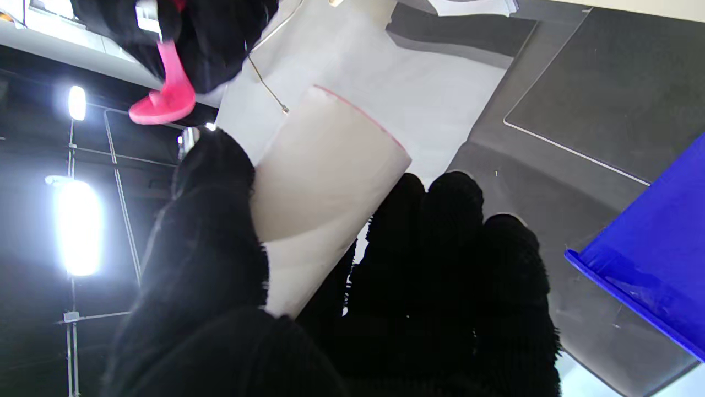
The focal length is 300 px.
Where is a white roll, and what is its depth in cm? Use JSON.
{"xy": [334, 164], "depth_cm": 8.6}
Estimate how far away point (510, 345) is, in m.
0.09
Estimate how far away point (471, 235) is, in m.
0.10
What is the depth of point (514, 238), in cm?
9.1
